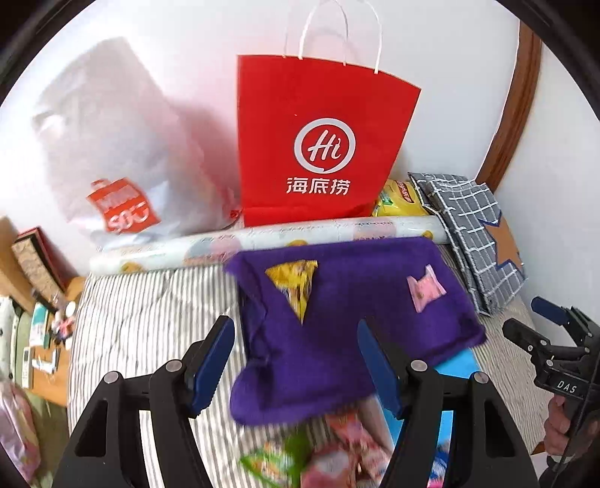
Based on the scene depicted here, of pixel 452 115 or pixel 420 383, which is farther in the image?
pixel 452 115

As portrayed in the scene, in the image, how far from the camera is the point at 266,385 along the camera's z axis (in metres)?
0.211

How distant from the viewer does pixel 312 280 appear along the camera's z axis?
0.322 m

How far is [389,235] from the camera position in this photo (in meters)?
0.353

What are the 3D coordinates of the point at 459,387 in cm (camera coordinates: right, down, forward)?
(6.2, 4.8, 6.1)

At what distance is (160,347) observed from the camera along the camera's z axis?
23.9cm

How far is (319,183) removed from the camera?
0.323 meters

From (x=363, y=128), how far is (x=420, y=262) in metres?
0.235

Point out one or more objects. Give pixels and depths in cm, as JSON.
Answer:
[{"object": "white plastic shopping bag", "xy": [113, 150], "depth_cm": 16.3}, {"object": "red paper bag", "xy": [319, 150], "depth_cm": 28.0}, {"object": "mattress", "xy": [150, 319], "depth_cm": 25.9}]

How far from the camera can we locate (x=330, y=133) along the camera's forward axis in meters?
0.262

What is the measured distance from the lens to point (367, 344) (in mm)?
99

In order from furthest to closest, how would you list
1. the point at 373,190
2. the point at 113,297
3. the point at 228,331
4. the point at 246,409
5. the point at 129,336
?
the point at 373,190
the point at 113,297
the point at 129,336
the point at 246,409
the point at 228,331

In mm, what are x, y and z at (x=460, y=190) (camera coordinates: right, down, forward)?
(397, -170, 435)

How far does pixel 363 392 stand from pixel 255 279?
0.639ft

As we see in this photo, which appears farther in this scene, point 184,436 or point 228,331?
point 228,331

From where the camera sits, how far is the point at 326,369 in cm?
24.6

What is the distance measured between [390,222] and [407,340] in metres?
0.189

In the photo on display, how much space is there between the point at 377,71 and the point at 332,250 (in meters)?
0.257
